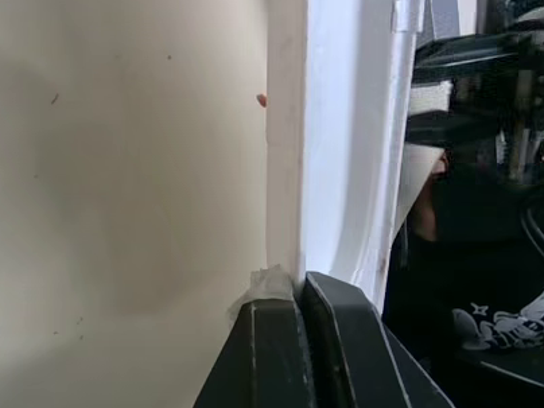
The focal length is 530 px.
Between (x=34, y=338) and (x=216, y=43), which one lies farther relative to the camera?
(x=216, y=43)

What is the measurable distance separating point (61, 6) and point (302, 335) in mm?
96

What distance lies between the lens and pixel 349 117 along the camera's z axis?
13.6 cm

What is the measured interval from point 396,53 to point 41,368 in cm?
10.9

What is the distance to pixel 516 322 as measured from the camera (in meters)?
0.946

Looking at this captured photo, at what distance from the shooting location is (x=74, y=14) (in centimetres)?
12.4

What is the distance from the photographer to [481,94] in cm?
27.1

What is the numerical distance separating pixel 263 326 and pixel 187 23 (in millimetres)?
115

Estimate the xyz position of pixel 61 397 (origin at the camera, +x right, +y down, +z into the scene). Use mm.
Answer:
(-47, 43, 112)

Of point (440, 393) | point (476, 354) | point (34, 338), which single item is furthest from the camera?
point (476, 354)

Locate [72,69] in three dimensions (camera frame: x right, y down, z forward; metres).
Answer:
(-0.046, -0.031, 0.123)

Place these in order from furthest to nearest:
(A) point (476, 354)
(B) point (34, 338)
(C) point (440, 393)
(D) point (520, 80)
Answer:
(A) point (476, 354) > (D) point (520, 80) > (B) point (34, 338) > (C) point (440, 393)

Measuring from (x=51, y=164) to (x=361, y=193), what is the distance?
7.9 cm

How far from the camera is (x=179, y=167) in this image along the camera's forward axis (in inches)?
6.05

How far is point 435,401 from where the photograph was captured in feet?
0.207

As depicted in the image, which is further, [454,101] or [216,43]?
[454,101]

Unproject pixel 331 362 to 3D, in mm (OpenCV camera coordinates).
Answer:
(8, 20, 67)

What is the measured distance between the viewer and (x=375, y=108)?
0.449 feet

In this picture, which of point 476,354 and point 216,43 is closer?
point 216,43

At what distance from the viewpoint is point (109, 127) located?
132 mm

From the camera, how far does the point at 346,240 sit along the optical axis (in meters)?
0.148
